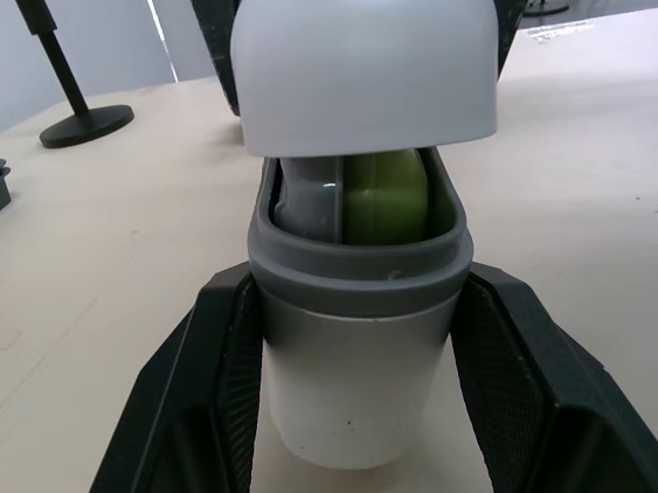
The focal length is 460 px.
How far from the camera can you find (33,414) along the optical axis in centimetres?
16.5

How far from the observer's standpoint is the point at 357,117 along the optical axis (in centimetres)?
6.4

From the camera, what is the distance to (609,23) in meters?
0.461

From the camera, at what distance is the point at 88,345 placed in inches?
7.57

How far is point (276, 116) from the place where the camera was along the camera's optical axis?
6.7cm

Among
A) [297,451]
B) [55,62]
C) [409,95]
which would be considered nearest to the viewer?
[409,95]

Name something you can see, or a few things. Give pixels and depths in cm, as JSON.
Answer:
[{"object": "lid", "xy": [365, 50], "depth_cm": 6.2}, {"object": "soap case", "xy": [353, 366], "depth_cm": 8.2}, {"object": "green soap", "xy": [385, 196], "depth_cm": 7.5}]

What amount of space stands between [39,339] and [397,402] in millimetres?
181

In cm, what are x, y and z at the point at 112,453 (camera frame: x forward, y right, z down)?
(5.9, -2.9, 2.7)

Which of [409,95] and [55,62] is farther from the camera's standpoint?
[55,62]

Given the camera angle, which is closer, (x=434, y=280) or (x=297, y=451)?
(x=434, y=280)

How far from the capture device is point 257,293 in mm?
86

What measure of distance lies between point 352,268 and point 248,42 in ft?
0.121

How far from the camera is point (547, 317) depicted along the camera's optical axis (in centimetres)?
7.1

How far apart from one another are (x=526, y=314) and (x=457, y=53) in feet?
0.133

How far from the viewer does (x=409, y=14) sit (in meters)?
0.062

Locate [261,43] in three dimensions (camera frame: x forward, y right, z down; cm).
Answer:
(6.5, -1.0, -2.9)
